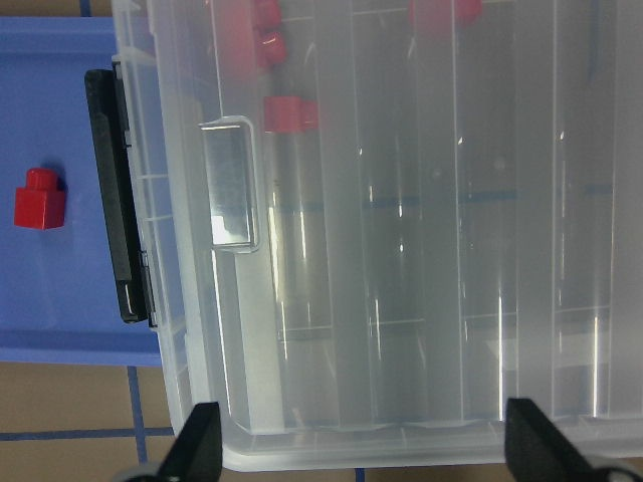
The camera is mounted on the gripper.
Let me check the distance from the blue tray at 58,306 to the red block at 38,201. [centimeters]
11.6 cm

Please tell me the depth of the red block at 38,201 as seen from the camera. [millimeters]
445 mm

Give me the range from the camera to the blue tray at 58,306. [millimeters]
489 mm

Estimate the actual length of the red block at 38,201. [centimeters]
5.9 cm

